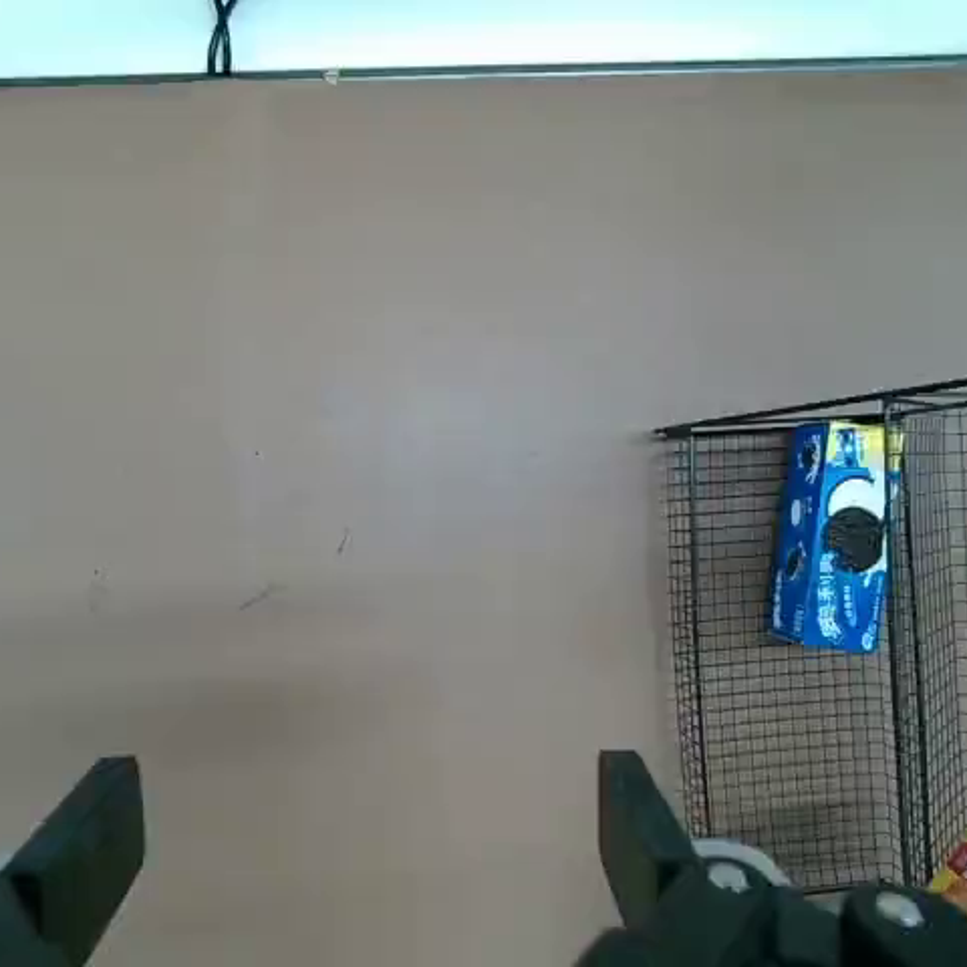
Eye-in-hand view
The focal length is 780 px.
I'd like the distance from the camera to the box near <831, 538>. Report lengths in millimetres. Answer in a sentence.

The camera sees the box near <831, 538> at a depth of 590 millimetres.

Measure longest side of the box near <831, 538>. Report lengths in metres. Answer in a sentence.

The object referred to as the box near <831, 538> is roughly 0.169 metres long.

